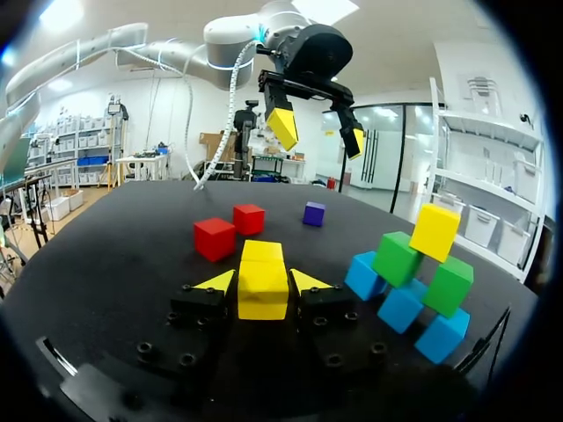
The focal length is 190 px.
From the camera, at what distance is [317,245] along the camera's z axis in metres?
0.220

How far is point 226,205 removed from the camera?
332 millimetres

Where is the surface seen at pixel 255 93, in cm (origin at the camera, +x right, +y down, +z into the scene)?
(-32.0, -267.4, 391.8)

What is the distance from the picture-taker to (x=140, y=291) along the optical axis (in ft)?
0.340

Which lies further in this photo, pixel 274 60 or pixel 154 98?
pixel 154 98

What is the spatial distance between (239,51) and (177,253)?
0.344m

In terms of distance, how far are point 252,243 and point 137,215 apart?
20.3cm

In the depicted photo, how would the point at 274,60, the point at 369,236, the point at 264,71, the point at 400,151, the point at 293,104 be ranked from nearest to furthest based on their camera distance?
the point at 264,71 → the point at 274,60 → the point at 369,236 → the point at 400,151 → the point at 293,104

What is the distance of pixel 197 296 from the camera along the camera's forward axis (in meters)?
0.068

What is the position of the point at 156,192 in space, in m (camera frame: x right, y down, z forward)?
(-0.245, -0.025, 0.352)

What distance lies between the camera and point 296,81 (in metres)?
0.193

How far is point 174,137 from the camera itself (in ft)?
11.482

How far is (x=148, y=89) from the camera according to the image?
9.593 ft

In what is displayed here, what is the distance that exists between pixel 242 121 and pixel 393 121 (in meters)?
2.996

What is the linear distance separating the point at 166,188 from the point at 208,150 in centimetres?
372.8

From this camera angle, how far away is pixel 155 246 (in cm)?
16.6

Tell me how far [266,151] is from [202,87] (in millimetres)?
2239

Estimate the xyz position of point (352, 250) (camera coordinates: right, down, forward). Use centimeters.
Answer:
(10.6, 5.8, 21.5)

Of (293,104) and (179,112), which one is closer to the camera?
(179,112)

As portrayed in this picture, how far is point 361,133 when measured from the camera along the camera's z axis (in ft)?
0.675

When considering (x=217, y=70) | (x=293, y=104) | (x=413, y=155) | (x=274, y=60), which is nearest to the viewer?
(x=274, y=60)

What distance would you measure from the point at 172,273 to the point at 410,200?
3.780 meters

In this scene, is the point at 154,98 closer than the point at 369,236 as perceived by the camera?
No
